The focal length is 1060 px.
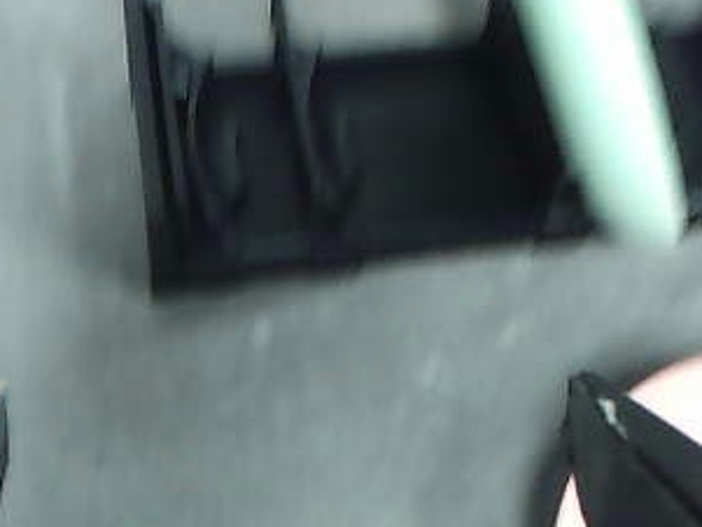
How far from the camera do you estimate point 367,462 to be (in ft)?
1.490

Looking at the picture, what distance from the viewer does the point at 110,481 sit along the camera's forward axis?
436mm

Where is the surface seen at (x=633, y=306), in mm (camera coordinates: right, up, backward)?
(130, -19, -503)

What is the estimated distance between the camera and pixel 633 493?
0.105 m

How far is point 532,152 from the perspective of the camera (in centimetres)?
50.0

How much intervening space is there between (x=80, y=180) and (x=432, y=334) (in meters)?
0.178

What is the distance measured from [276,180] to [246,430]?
4.62 inches

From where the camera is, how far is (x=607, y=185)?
37.9cm

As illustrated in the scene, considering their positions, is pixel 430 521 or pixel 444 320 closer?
pixel 430 521

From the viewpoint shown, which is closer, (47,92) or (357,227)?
(357,227)

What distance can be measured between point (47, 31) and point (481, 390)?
27.8cm

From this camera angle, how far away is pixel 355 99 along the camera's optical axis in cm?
52.2

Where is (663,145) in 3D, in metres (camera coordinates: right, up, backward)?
(0.107, 0.041, -0.367)

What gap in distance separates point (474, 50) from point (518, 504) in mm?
220

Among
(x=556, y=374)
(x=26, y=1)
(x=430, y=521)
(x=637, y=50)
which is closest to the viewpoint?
(x=637, y=50)

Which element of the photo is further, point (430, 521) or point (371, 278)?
point (371, 278)

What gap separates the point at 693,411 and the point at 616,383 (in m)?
0.033

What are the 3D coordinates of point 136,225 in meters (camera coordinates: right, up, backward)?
(-0.099, 0.018, -0.485)

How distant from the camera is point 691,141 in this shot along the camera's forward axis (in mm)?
524

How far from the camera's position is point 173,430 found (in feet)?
1.471

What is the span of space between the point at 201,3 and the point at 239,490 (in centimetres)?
25.4

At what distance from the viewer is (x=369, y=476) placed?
1.483 feet

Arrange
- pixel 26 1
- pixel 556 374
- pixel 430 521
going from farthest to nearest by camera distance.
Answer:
pixel 26 1 → pixel 556 374 → pixel 430 521
